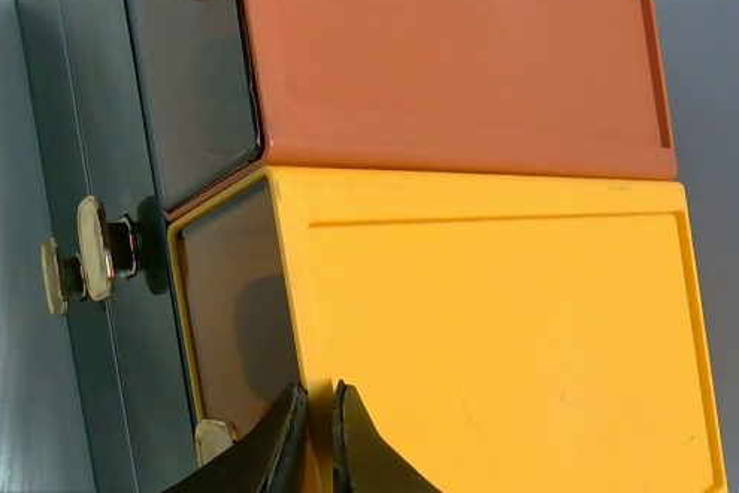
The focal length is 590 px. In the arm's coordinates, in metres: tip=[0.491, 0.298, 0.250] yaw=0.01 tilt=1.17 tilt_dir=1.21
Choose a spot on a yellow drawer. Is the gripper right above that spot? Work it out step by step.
Yellow drawer: pixel (494, 342)
Going straight down, the gripper lands at: (155, 405)
Offset right in the picture ≈ 0.059 m
Offset up in the picture ≈ 0.018 m
Picture right, in the arm's axes = (cos(yaw), sin(yaw)) = (cos(0.01), sin(0.01)) = (1.000, 0.010)
Picture up, in the arm's axes = (-sin(yaw), cos(yaw)) = (-0.010, 1.000)
Move = offset right × picture right + offset up × picture up = 0.059 × (1.000, 0.010) + 0.018 × (-0.010, 1.000) = (0.059, 0.019) m
New position = tip + move = (0.491, 0.298) + (0.059, 0.019) = (0.550, 0.317) m
Distance to move = √(0.059² + 0.019²) = 0.062 m
Lined up (within 0.02 m)? 0.062 ≥ 0.02, so no
